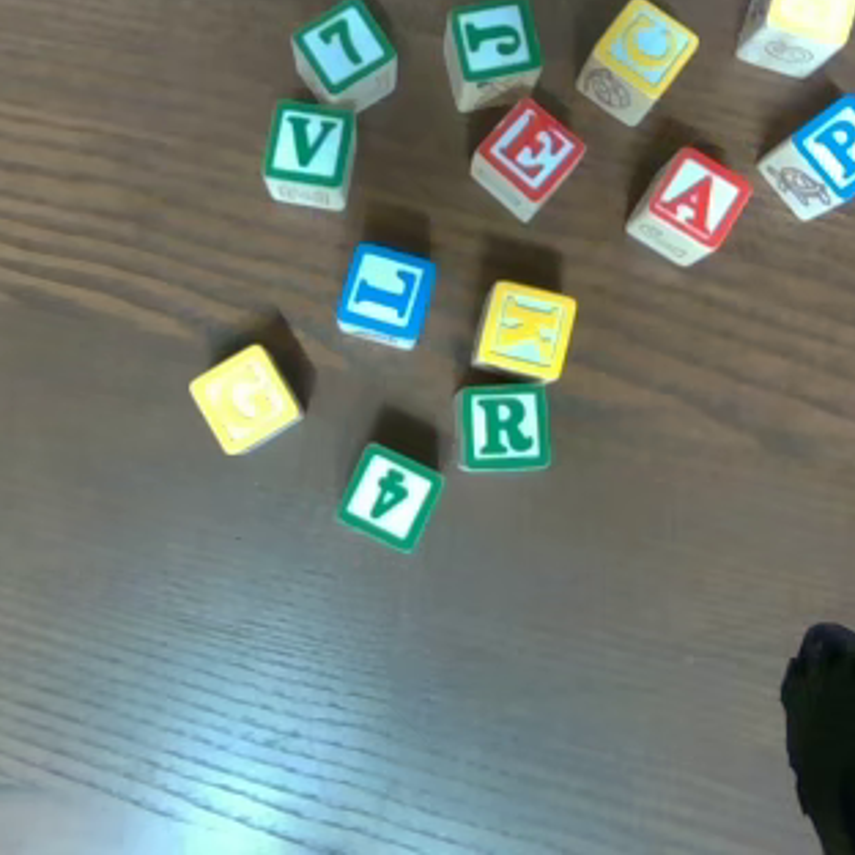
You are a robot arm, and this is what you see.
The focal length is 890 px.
Poking the green-framed cube seen at [387, 508] so it drifts toward the yellow-faced cube seen at [248, 404]: right or left side, as the camera sees it?
right
Would the yellow-faced cube seen at [248, 404] have to shift right in the image to move horizontally toward the green-framed cube seen at [387, 508]?
yes
